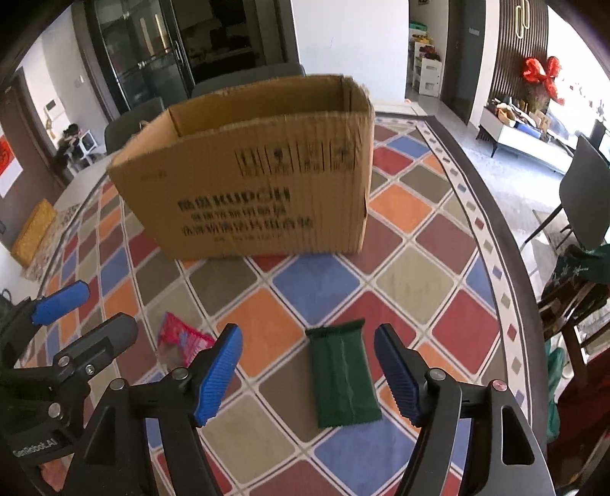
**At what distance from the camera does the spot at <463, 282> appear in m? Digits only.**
0.214

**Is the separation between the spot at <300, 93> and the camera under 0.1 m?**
No

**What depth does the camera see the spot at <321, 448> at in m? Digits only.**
0.150

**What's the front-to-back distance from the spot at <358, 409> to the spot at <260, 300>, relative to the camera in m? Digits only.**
0.071

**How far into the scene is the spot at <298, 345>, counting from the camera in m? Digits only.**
0.202

